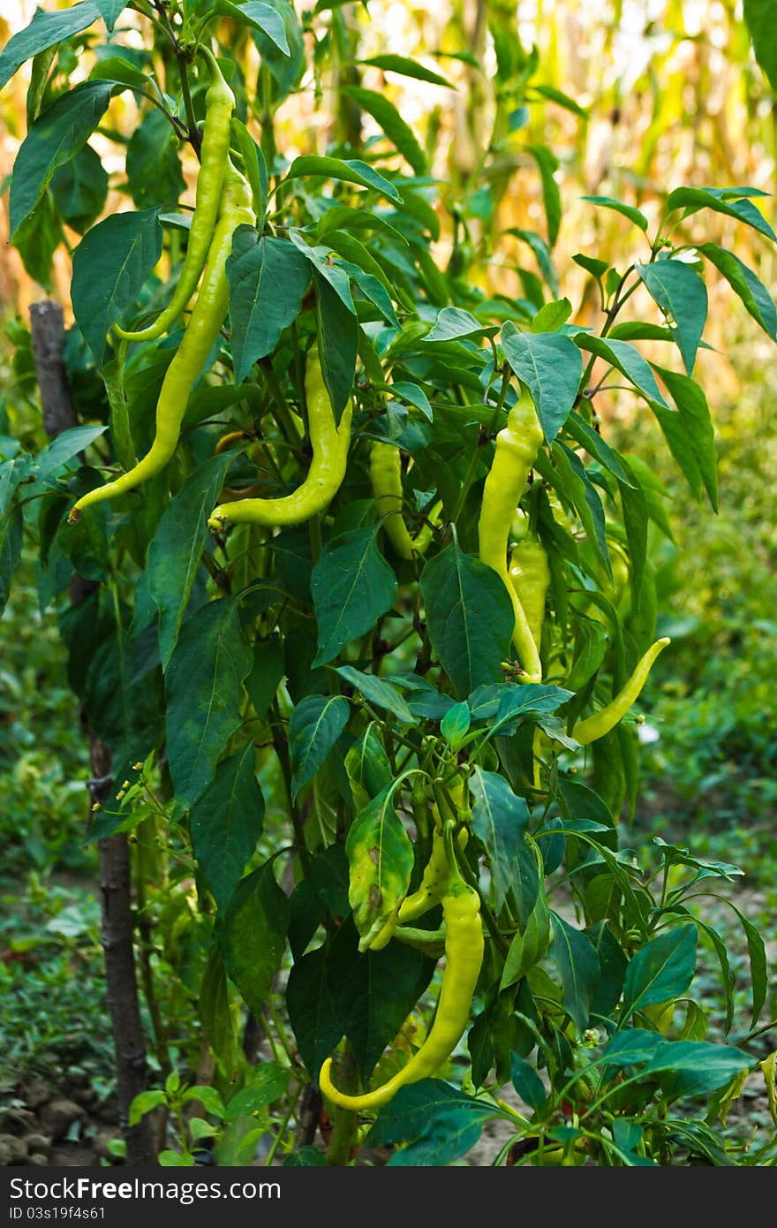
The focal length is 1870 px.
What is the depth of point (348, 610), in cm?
85.4
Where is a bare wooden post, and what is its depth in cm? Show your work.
Location: (97, 791)
Endpoints: (48, 299), (140, 1159)
Apparent size = sqrt((140 - 48)^2 + (1159 - 299)^2) = 865 px
Real size: about 54.0 cm
Distance = focal length * real size / apparent size = 1870 * 54.0 / 865 = 116.7 cm
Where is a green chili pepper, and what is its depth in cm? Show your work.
Location: (188, 346)
Endpoints: (78, 519), (249, 189)
Apparent size = sqrt((249 - 78)^2 + (519 - 189)^2) = 372 px
Real size: about 16.6 cm
Distance = focal length * real size / apparent size = 1870 * 16.6 / 372 = 83.4 cm
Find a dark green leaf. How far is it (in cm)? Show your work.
Location: (182, 549)
Endpoints: (162, 667), (207, 460)
Apparent size = sqrt((207 - 162)^2 + (667 - 460)^2) = 212 px
Real size: about 9.8 cm
Distance = focal length * real size / apparent size = 1870 * 9.8 / 212 = 86.4 cm
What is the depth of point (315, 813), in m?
1.03
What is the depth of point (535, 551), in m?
0.91
